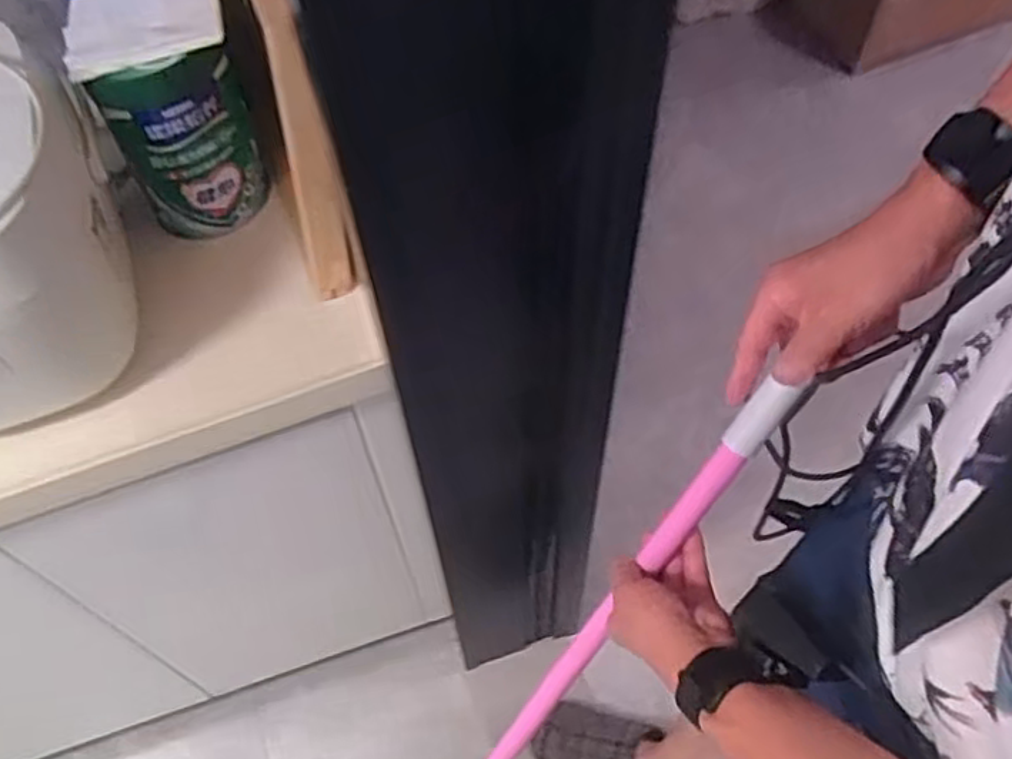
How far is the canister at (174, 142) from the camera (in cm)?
77.7
